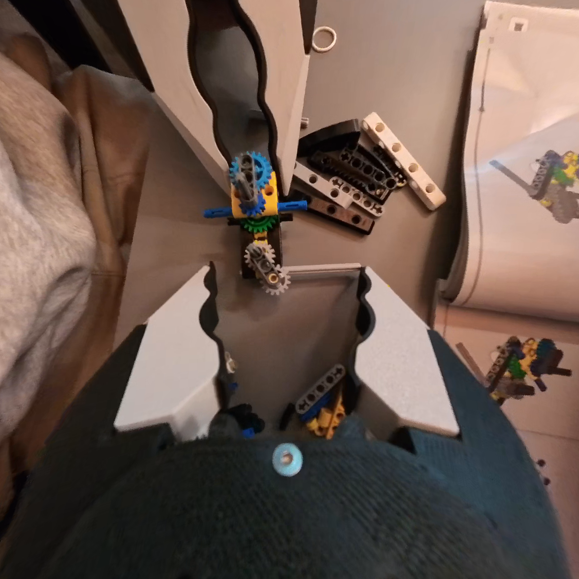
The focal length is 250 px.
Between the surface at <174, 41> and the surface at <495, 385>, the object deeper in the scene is the surface at <495, 385>.
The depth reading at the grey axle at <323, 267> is 15 cm.
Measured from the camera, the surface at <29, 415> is 21 cm away.
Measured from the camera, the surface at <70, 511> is 5 cm away.
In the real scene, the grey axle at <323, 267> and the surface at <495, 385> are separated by 12 cm, point to point.
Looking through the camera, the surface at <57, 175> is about 17 cm away.
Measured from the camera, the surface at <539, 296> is 12 cm away.
